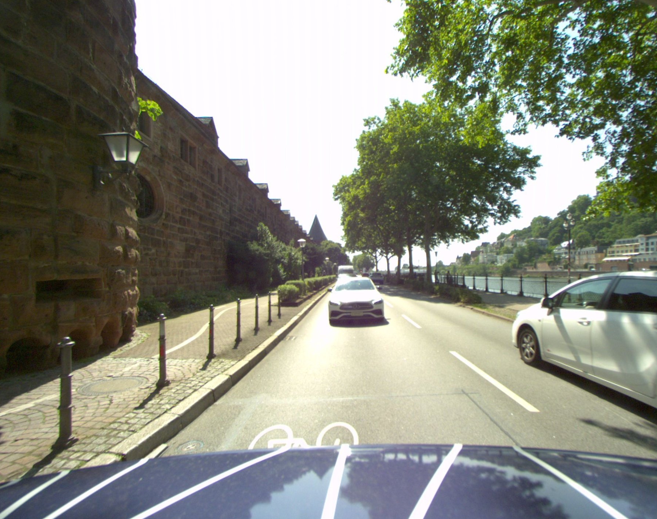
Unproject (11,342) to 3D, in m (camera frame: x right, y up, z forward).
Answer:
(-4.17, -1.11, 4.60)

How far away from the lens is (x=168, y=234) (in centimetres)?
1481

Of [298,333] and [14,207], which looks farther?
[298,333]

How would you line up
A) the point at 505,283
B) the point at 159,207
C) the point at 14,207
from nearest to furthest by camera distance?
the point at 14,207 → the point at 159,207 → the point at 505,283

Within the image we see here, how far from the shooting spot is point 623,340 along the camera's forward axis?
3462 millimetres

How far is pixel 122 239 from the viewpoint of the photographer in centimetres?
679

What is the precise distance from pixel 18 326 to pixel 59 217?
1.65 metres

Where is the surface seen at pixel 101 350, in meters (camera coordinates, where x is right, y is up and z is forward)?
(-4.11, -1.67, 6.22)

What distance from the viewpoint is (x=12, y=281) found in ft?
15.1

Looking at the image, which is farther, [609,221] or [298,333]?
[609,221]

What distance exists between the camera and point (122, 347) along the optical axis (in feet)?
22.9

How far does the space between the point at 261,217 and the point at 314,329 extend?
2221cm

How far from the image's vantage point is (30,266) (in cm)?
483

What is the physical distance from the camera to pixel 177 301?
13542mm

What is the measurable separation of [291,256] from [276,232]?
468 cm

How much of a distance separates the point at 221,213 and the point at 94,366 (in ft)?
52.5

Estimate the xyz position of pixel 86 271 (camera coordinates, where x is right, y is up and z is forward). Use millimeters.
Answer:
(-3928, -211, 5683)

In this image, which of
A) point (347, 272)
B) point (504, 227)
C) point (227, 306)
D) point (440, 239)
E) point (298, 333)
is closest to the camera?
point (298, 333)

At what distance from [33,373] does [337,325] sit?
7.58 metres

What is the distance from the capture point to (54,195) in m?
5.21

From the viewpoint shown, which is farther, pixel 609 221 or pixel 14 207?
pixel 609 221

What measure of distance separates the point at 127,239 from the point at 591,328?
8086 millimetres

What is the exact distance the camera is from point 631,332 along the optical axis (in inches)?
143
